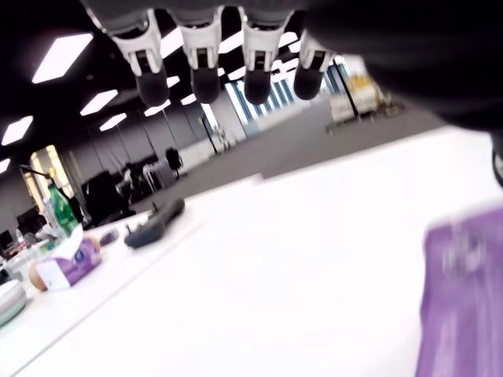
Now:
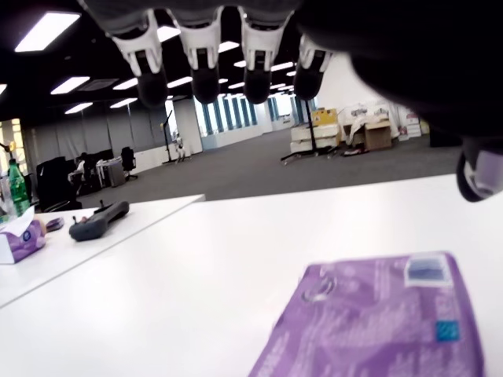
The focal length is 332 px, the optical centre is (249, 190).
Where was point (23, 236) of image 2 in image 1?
[76, 257]
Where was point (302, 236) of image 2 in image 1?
[380, 197]
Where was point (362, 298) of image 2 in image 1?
out of view
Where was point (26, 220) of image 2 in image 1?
[75, 241]
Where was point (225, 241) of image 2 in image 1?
[297, 218]
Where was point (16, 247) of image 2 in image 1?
[70, 270]
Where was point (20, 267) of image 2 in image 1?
[76, 289]
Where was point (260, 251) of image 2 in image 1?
[339, 221]
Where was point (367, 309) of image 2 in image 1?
out of view
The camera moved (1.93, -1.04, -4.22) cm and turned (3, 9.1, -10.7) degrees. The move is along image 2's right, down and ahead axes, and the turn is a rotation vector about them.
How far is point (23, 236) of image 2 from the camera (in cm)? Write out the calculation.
In image 1: (76, 257)
Lens distortion: too large to triangulate
Depth by eye ~ 54.2 cm
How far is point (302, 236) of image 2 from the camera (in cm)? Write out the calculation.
In image 1: (380, 197)
Lens distortion: too large to triangulate
Depth by eye ~ 42.4 cm
